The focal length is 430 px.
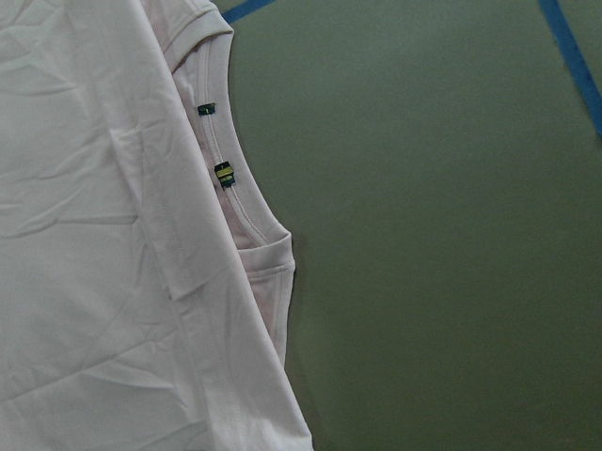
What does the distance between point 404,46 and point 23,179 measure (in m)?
0.31

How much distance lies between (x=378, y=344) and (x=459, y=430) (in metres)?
0.07

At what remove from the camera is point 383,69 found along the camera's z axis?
0.953ft

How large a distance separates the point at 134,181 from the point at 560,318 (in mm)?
301

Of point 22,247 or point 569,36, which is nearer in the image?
point 569,36

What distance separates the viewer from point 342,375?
11.43 inches

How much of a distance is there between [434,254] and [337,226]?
65mm

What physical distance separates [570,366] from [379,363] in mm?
113

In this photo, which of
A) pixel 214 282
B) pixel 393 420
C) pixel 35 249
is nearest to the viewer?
pixel 393 420

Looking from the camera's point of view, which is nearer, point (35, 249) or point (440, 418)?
point (440, 418)

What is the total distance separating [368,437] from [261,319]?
0.342 feet

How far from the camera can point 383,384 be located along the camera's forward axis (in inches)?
11.20

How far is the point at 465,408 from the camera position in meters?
0.27

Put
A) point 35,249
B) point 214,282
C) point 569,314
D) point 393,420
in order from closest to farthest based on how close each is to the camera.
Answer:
point 569,314, point 393,420, point 214,282, point 35,249

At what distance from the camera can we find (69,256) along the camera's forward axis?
13.35 inches

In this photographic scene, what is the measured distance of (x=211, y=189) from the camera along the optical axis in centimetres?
31.0

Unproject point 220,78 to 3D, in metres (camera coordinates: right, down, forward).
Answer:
(-0.059, -0.106, 0.315)

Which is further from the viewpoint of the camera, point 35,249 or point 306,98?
point 35,249

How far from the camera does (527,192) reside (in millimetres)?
268

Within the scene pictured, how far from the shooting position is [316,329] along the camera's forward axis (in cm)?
29.5

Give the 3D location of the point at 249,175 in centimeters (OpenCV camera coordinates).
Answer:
(-3.7, -3.5, 30.9)

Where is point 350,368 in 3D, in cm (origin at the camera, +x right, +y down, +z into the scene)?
(3.2, 9.6, 28.9)

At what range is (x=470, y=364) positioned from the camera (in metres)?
0.27
